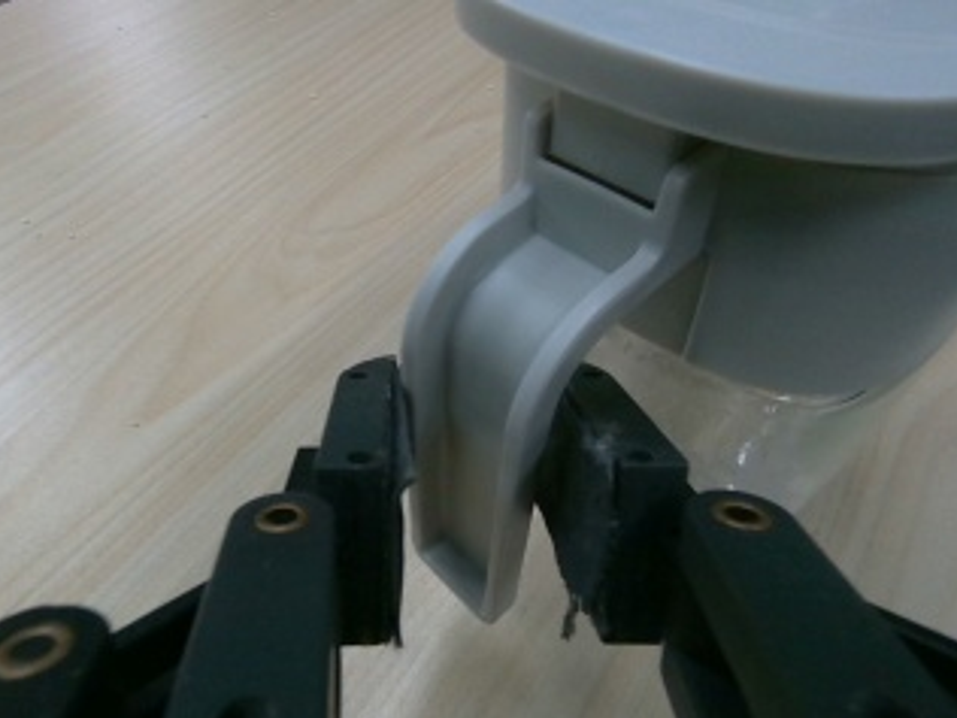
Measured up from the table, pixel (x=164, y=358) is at 0 mm.
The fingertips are 52 mm off the table.
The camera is 144 mm above the table.
